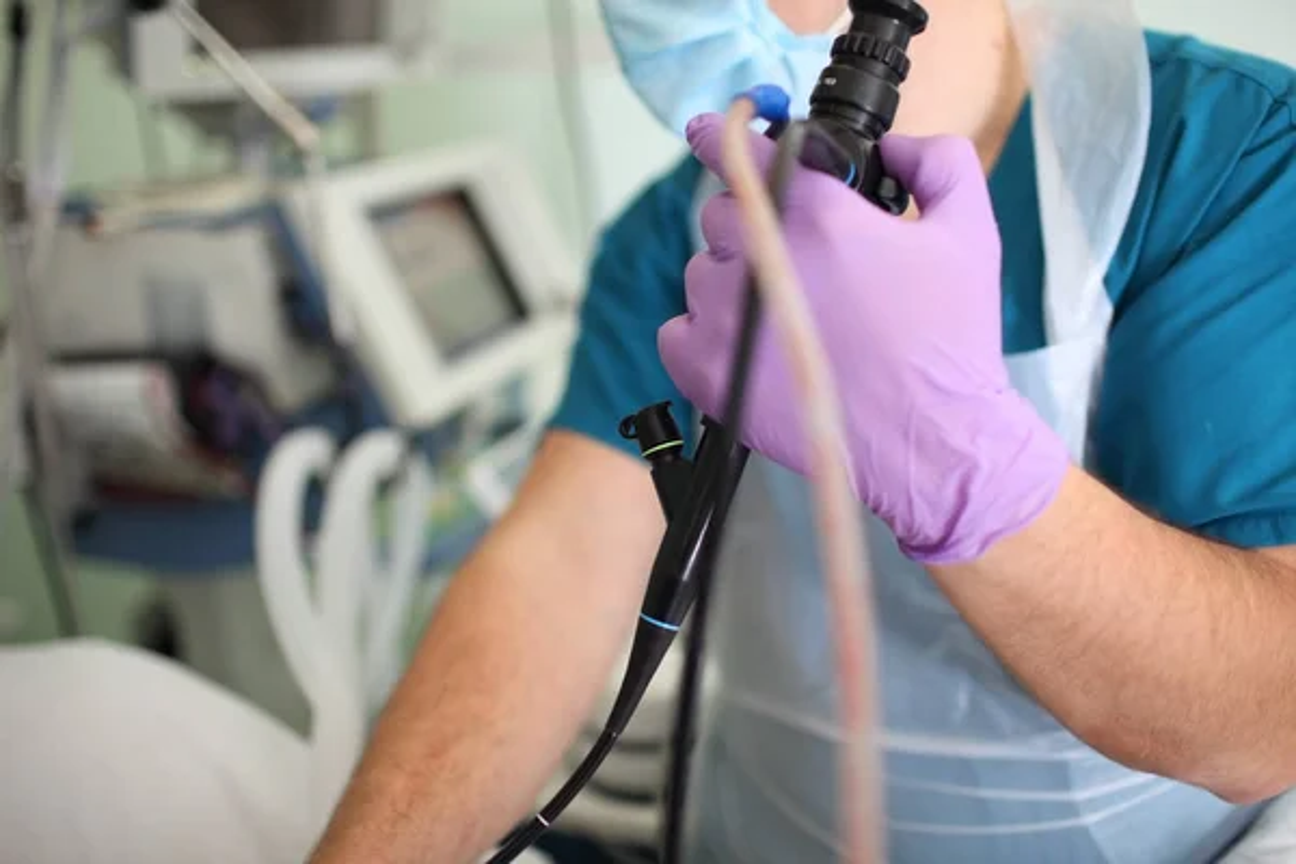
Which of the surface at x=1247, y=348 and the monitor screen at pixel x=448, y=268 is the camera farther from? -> the monitor screen at pixel x=448, y=268
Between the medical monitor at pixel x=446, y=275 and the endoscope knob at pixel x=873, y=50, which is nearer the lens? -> the endoscope knob
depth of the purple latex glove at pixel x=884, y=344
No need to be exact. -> 0.54m
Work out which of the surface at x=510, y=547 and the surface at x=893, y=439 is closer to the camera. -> the surface at x=893, y=439
